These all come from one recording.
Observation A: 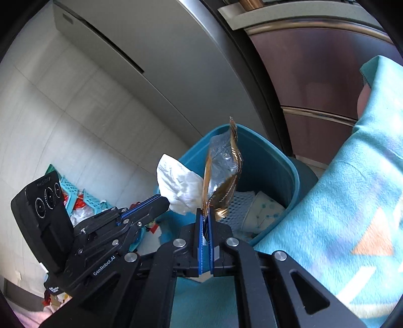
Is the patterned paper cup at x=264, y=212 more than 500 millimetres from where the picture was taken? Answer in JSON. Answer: {"estimate": false}
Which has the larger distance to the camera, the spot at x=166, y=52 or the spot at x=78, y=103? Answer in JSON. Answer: {"estimate": "spot at x=78, y=103"}
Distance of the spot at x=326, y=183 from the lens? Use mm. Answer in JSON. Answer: {"estimate_mm": 78}
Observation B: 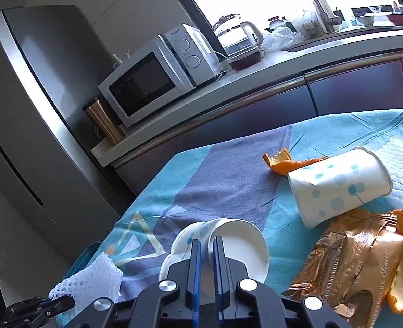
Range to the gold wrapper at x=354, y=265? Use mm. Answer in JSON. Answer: {"estimate_mm": 93}
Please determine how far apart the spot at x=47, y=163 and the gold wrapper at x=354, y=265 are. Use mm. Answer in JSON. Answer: {"estimate_mm": 944}
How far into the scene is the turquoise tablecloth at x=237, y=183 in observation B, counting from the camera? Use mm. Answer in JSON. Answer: {"estimate_mm": 288}
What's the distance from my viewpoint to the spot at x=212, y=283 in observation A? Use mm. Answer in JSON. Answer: {"estimate_mm": 92}
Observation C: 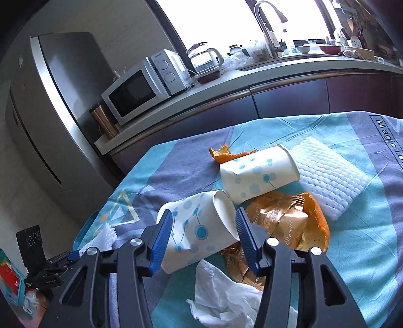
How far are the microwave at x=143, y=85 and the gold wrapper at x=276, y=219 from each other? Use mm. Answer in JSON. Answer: {"estimate_mm": 787}
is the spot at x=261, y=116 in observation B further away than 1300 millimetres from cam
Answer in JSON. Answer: {"estimate": false}
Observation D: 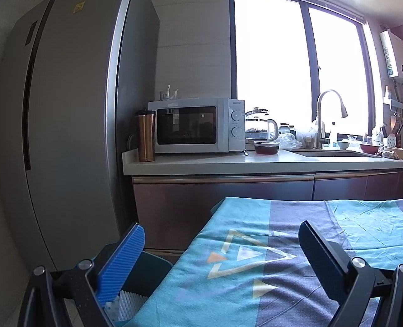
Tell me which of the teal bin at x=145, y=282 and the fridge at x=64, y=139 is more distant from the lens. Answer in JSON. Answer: {"estimate": "fridge"}
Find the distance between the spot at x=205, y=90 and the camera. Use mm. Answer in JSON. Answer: {"estimate_mm": 1179}
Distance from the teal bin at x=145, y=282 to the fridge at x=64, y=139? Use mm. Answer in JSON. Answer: {"estimate_mm": 569}
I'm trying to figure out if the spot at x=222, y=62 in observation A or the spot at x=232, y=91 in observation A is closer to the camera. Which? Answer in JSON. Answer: {"estimate": "spot at x=222, y=62 in observation A"}
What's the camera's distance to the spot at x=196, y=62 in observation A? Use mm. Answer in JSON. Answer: {"estimate_mm": 413}
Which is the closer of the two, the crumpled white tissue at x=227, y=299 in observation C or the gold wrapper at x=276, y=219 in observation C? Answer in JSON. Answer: {"estimate": "crumpled white tissue"}
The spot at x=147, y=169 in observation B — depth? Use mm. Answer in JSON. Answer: {"estimate_mm": 738}
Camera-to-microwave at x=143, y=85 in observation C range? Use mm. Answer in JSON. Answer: {"estimate_mm": 633}
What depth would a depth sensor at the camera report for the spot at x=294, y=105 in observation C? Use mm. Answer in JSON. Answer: {"estimate_mm": 474}
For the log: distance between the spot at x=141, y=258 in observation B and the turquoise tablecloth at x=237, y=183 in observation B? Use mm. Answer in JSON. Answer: {"estimate_mm": 168}
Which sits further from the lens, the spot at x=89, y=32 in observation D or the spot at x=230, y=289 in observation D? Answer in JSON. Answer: {"estimate": "spot at x=89, y=32 in observation D"}
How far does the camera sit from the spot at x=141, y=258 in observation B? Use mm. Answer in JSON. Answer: {"estimate_mm": 255}
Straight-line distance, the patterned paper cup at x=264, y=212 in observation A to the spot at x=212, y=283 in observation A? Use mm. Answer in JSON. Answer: {"estimate_mm": 208}
